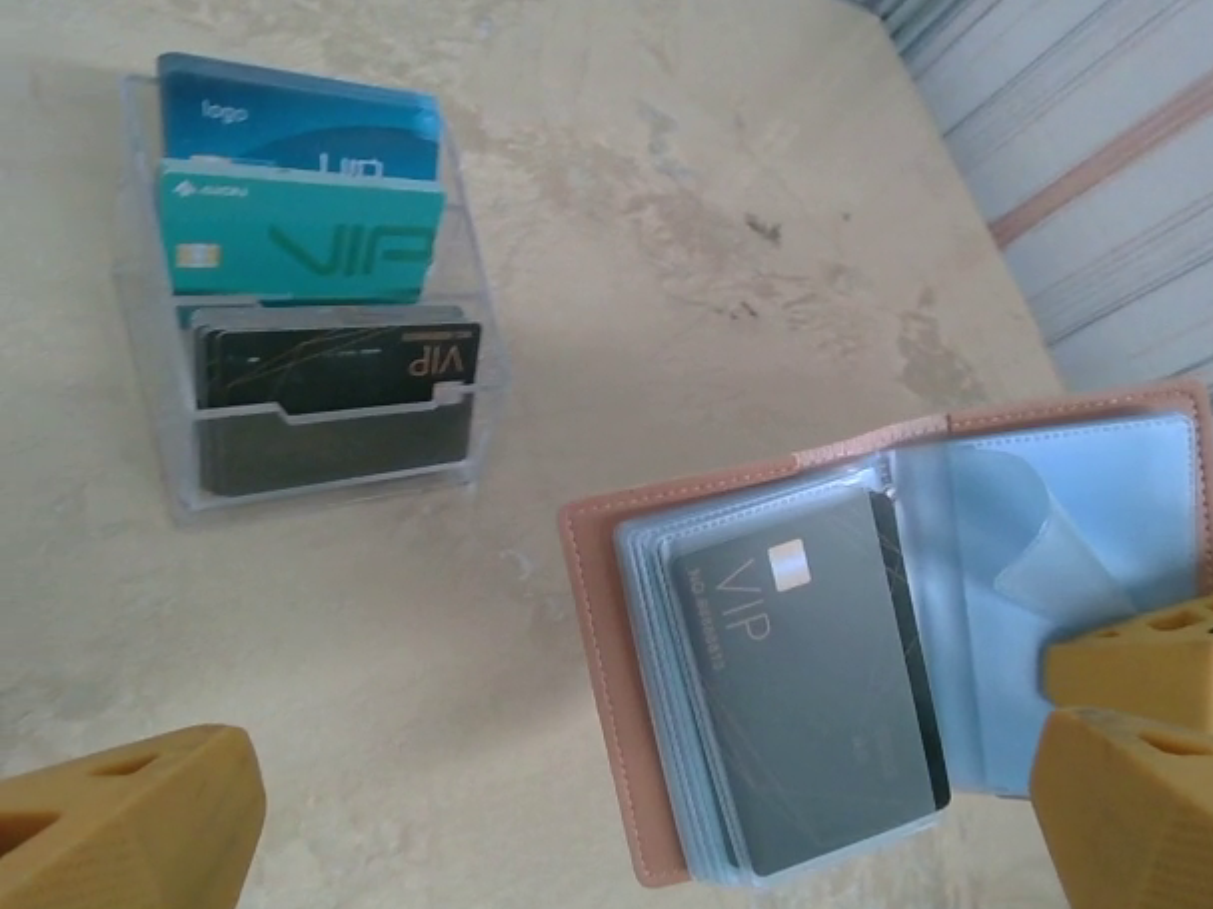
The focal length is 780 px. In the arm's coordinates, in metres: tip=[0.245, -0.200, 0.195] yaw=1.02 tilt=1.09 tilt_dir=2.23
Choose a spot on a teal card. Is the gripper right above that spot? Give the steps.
Teal card: at (302, 242)
Where the gripper would land: (288, 839)
Offset right in the image: about -0.044 m
Offset up in the image: about 0.167 m
Image right, in the arm's axes = (cos(yaw), sin(yaw)) = (cos(1.02), sin(1.02)) = (0.523, 0.852)
Image up, in the arm's axes = (-sin(yaw), cos(yaw)) = (-0.852, 0.523)
Move = offset right * image right + offset up * image up = -0.044 * (0.523, 0.852) + 0.167 * (-0.852, 0.523) = (-0.165, 0.050) m
Goal = tip + move = (0.245, -0.200) + (-0.165, 0.050) = (0.080, -0.150) m
Distance to move = sqrt((-0.165)^2 + 0.050^2) = 0.172 m
Lined up (within 0.02 m)? 0.172 >= 0.02, so no
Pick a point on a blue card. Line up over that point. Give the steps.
Blue card: at (302, 122)
Where the gripper would land: (288, 839)
Offset right in the image: about -0.055 m
Offset up in the image: about 0.198 m
Image right, in the arm's axes = (cos(yaw), sin(yaw)) = (cos(1.02), sin(1.02)) = (0.523, 0.852)
Image up, in the arm's axes = (-sin(yaw), cos(yaw)) = (-0.852, 0.523)
Move = offset right * image right + offset up * image up = -0.055 * (0.523, 0.852) + 0.198 * (-0.852, 0.523) = (-0.197, 0.057) m
Goal = tip + move = (0.245, -0.200) + (-0.197, 0.057) = (0.048, -0.143) m
Distance to move = sqrt((-0.197)^2 + 0.057^2) = 0.205 m
Already lined up (within 0.02 m)? 0.205 >= 0.02, so no
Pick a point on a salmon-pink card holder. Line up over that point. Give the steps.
Salmon-pink card holder: at (610, 672)
Where the gripper would land: (288, 839)
Offset right in the image: about 0.043 m
Offset up in the image: about 0.033 m
Image right, in the arm's axes = (cos(yaw), sin(yaw)) = (cos(1.02), sin(1.02)) = (0.523, 0.852)
Image up, in the arm's axes = (-sin(yaw), cos(yaw)) = (-0.852, 0.523)
Move = offset right * image right + offset up * image up = 0.043 * (0.523, 0.852) + 0.033 * (-0.852, 0.523) = (-0.006, 0.054) m
Goal = tip + move = (0.245, -0.200) + (-0.006, 0.054) = (0.239, -0.146) m
Distance to move = sqrt((-0.006)^2 + 0.054^2) = 0.054 m
Already lined up (within 0.02 m)? 0.054 >= 0.02, so no
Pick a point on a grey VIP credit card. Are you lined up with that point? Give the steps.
Grey VIP credit card: at (810, 682)
Where the gripper would land: (288, 839)
Offset right in the image: about 0.082 m
Offset up in the image: about 0.031 m
Image right, in the arm's axes = (cos(yaw), sin(yaw)) = (cos(1.02), sin(1.02)) = (0.523, 0.852)
Image up, in the arm's axes = (-sin(yaw), cos(yaw)) = (-0.852, 0.523)
Move = offset right * image right + offset up * image up = 0.082 * (0.523, 0.852) + 0.031 * (-0.852, 0.523) = (0.016, 0.086) m
Goal = tip + move = (0.245, -0.200) + (0.016, 0.086) = (0.261, -0.114) m
Distance to move = sqrt(0.016^2 + 0.086^2) = 0.087 m
Lined up (within 0.02 m)? 0.087 >= 0.02, so no
